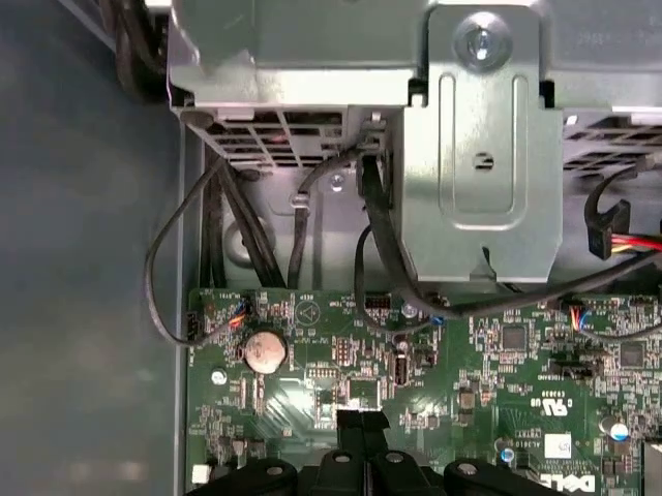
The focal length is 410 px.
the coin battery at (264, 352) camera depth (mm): 198
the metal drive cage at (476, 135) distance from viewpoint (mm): 122
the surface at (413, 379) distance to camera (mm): 203
